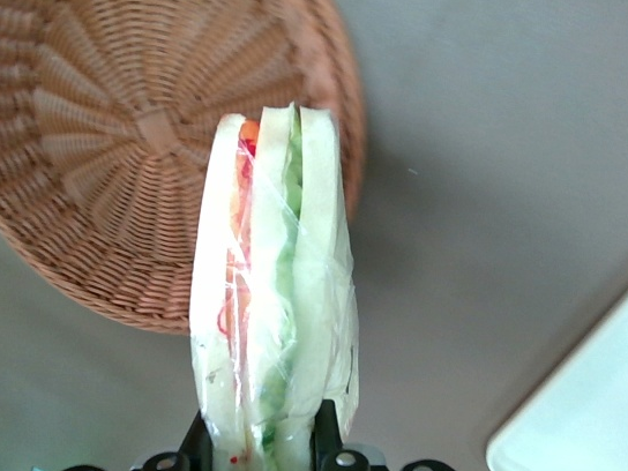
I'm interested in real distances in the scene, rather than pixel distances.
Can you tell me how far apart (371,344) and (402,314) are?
3.9cm

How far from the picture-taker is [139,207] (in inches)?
14.05

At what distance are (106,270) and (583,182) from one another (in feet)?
1.177

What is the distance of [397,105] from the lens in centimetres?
30.8

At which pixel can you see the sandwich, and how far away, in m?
(270, 322), 0.137 m

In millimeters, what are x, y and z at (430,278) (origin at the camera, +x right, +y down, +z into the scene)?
(89, 34, 347)

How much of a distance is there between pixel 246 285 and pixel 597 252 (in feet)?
0.923

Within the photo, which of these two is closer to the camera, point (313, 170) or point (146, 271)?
point (313, 170)

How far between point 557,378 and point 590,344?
0.037 m

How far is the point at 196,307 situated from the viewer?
0.141 meters

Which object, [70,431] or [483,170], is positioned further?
[70,431]

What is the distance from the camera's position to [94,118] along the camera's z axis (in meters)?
0.341

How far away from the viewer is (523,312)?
34.3cm

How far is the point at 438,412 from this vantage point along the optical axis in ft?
1.277

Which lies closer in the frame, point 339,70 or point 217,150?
point 217,150

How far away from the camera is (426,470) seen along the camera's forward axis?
0.341 ft

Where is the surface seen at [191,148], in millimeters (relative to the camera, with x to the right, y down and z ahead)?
(-92, -65, 335)

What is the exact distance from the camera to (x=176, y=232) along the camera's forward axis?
358 millimetres
